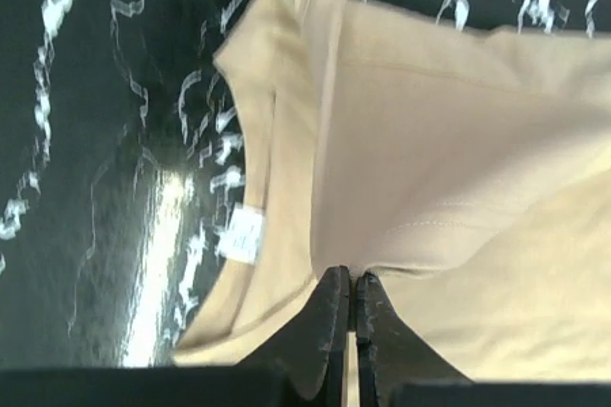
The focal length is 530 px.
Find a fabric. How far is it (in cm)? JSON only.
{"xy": [566, 205], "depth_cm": 36.4}
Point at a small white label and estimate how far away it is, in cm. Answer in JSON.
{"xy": [241, 242], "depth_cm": 32.7}
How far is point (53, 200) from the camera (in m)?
0.31
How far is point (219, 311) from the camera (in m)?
0.33
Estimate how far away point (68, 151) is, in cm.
30.9
